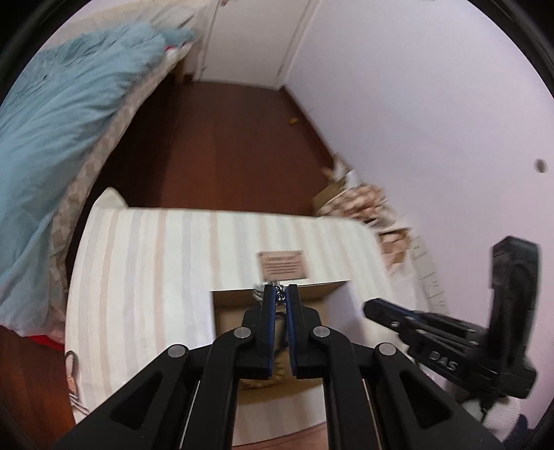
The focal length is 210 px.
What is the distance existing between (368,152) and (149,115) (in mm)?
1433

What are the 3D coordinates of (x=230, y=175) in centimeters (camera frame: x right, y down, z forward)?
(-24.5, -30.1, 102.8)

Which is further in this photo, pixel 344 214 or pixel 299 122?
pixel 299 122

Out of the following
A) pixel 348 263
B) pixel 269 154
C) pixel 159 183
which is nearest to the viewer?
pixel 348 263

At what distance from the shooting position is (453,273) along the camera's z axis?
59.3 cm

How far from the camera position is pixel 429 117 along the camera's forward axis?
61.1cm

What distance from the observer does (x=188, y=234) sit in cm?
30.1

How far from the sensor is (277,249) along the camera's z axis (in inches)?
13.33

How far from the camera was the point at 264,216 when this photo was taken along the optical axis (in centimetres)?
36.4

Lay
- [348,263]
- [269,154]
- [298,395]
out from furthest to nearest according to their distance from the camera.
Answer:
[269,154] → [348,263] → [298,395]

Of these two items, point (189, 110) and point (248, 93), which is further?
point (248, 93)

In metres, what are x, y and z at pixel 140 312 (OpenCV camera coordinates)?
(-0.178, 0.100, 0.220)

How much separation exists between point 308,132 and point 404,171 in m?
0.947

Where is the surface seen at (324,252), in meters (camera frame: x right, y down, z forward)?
(0.081, 0.032, 0.365)

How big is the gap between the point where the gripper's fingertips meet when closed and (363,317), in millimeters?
166

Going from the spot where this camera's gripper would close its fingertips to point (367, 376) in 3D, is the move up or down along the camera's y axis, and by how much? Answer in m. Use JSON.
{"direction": "down", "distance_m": 0.020}

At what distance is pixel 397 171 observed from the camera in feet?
2.745

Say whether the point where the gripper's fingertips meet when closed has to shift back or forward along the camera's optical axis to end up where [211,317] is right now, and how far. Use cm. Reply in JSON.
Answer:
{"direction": "forward", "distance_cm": 5.7}

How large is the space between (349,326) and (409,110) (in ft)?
3.128

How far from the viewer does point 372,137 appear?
953mm

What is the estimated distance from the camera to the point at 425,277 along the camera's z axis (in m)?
0.715

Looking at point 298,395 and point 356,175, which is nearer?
point 298,395

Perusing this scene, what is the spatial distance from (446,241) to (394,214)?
0.268 metres

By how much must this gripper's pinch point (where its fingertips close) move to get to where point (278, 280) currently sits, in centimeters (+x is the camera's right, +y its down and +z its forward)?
(0.0, 3.3, 17.8)

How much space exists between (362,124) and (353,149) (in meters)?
0.165

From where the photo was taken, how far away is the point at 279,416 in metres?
0.200

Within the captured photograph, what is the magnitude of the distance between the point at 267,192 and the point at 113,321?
3.008ft
